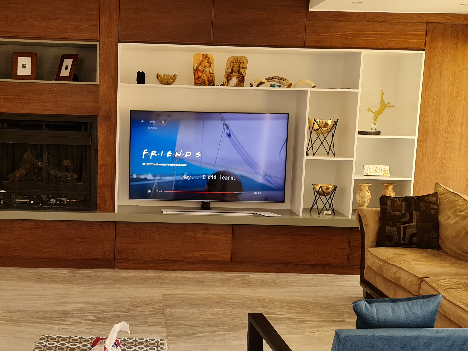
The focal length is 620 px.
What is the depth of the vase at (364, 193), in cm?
580.1
